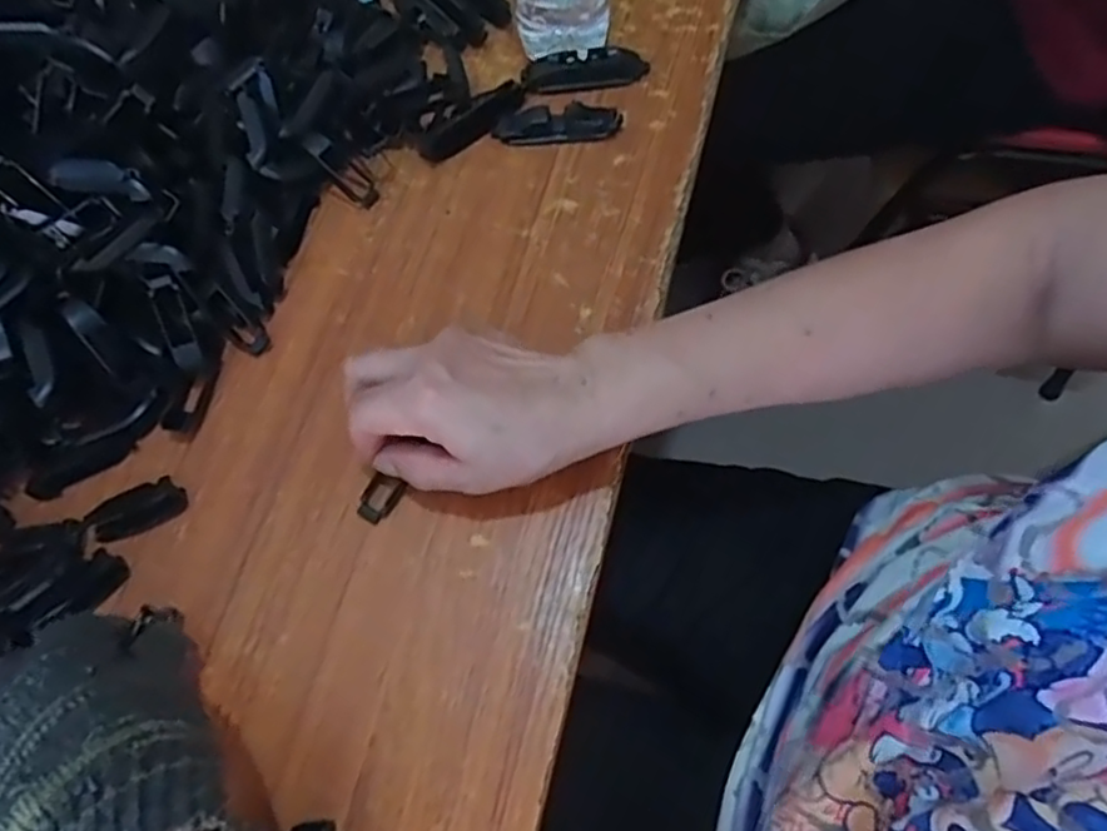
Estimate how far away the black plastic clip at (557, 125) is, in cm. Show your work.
Endpoints: (494, 127), (623, 119)
Physical size ≈ 8.3 cm
Apparent size = √((623 − 494)² + (127 − 119)²) = 129 px
Focal length ≈ 760 px
Distance from the camera = focal length × physical size ÷ apparent size = 760 × 8.3 ÷ 129 = 48.9 cm
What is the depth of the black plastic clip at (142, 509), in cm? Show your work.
Endpoints: (93, 530), (186, 490)
Physical size ≈ 5.4 cm
Apparent size = √((186 − 93)² + (530 − 490)²) = 101 px
Distance from the camera = focal length × physical size ÷ apparent size = 760 × 5.4 ÷ 101 = 40.6 cm
